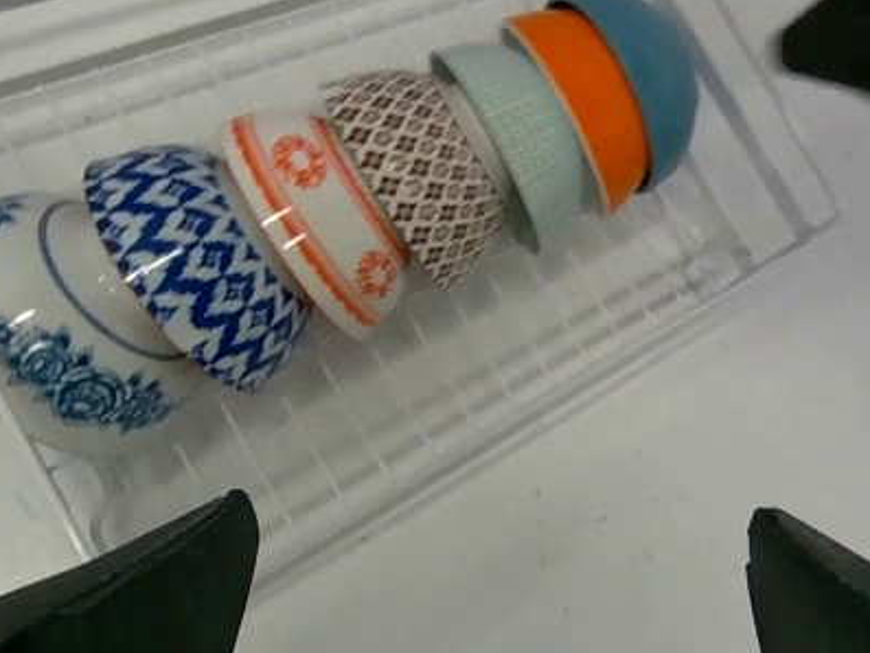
Sliding the blue diamond-patterned bowl at pixel (178, 233) over to the floral bowl at pixel (90, 380) would move it in the image in this vertical direction: down.
To be horizontally centred in the photo, the blue diamond-patterned bowl at pixel (178, 233) would need to move right.
To sit at the horizontal centre of the frame, the floral bowl at pixel (90, 380) should move right.
